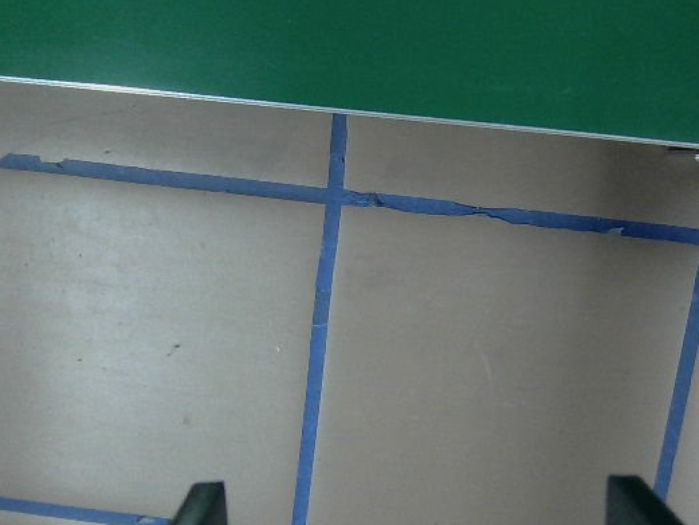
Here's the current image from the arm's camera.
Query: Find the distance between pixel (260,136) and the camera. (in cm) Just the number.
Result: 39.3
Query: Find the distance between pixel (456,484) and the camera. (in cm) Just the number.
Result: 41.7
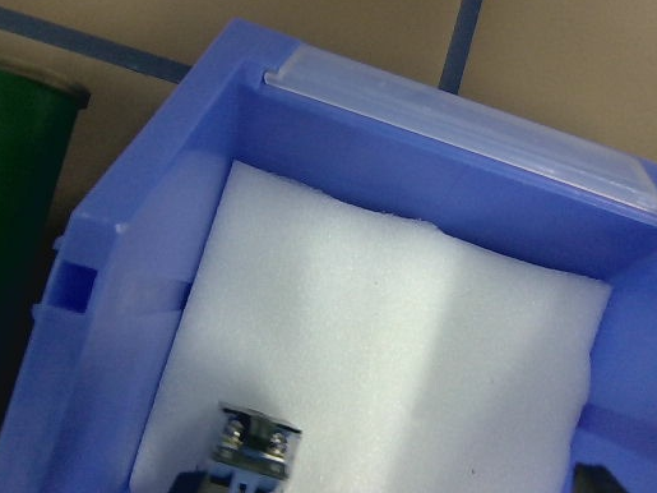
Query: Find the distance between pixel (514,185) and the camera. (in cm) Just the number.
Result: 22.1
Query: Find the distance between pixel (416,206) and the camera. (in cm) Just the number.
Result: 24.5
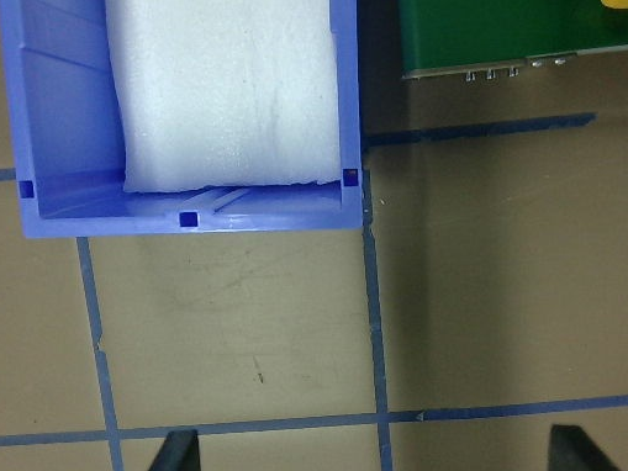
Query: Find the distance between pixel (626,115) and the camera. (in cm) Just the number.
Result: 44.1
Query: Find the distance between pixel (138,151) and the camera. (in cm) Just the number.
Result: 43.4
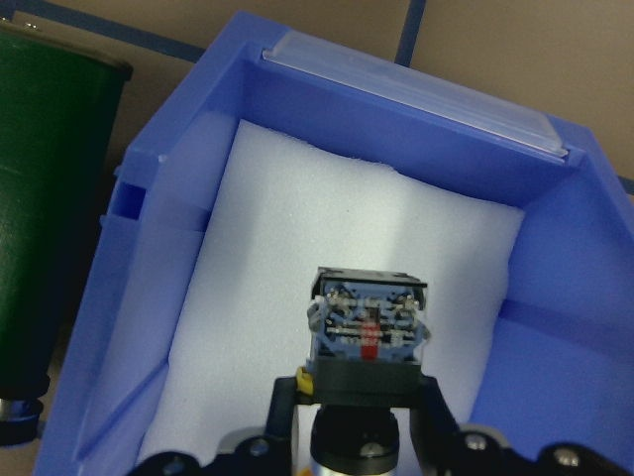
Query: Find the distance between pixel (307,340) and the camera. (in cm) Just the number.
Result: 25.4
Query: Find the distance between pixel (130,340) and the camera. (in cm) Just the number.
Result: 16.3
